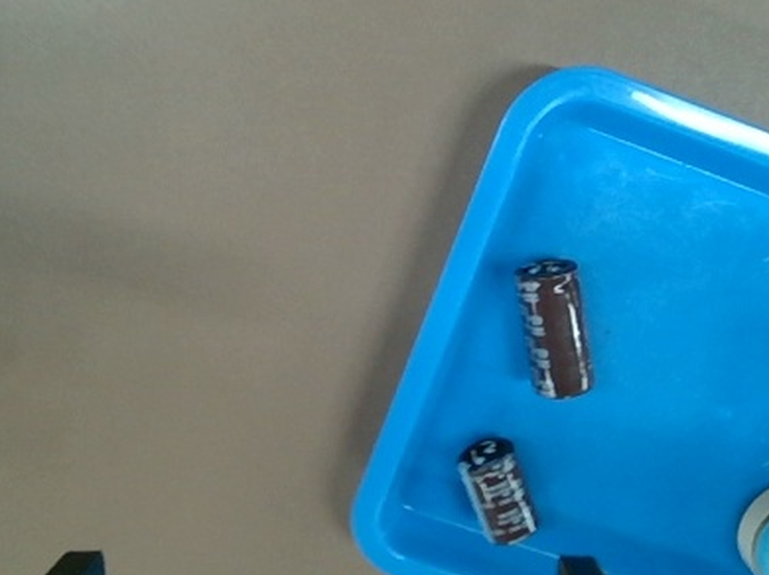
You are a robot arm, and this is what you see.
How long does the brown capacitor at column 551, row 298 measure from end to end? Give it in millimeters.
approx. 65 millimeters
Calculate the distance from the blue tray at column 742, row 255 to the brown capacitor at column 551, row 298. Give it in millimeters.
approx. 103 millimeters
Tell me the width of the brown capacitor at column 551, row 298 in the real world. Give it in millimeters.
approx. 26 millimeters
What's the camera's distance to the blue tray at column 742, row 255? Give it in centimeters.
approx. 36.8 centimeters
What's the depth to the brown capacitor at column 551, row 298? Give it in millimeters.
approx. 345 millimeters
